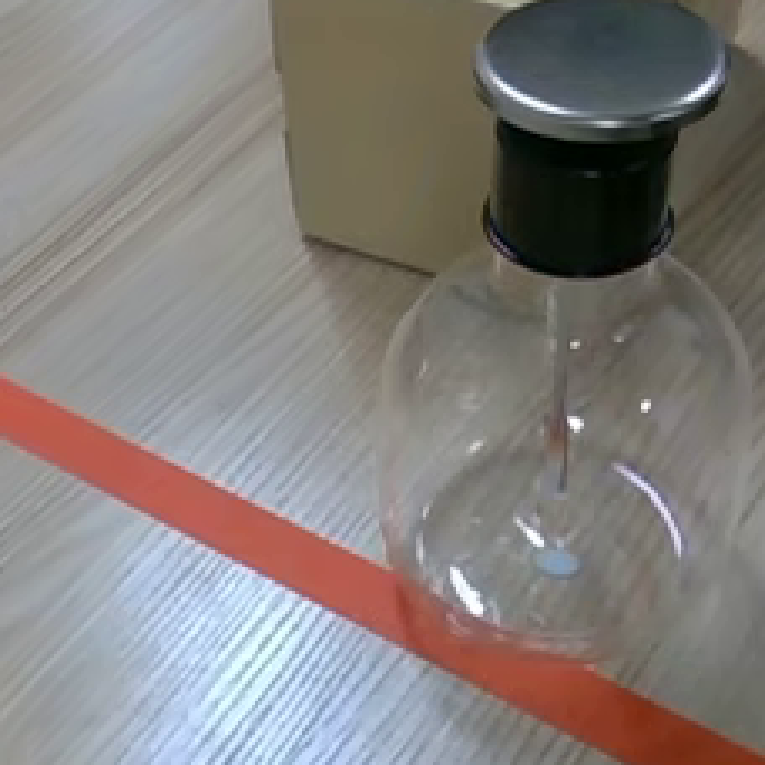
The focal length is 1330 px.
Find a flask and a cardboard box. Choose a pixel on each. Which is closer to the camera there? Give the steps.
Flask: at (565, 384), depth: about 29.8 cm
Cardboard box: at (377, 35), depth: about 39.0 cm
Depths: 29.8 < 39.0
Answer: flask
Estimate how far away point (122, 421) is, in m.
0.423
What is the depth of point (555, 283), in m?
0.277
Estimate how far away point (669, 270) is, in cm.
29.2
